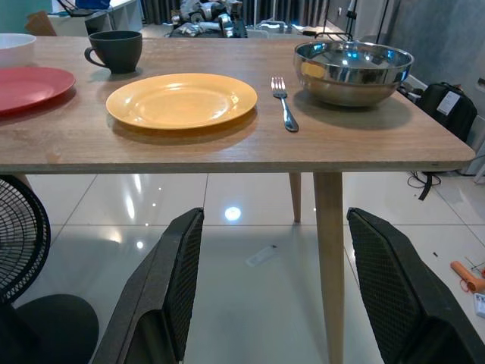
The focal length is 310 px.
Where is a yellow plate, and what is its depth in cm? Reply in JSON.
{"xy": [179, 100], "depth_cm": 45.3}
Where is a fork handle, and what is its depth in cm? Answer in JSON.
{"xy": [290, 123], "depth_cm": 38.8}
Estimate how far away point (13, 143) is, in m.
0.35
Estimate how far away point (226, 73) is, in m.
0.56
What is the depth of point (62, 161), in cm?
32.4
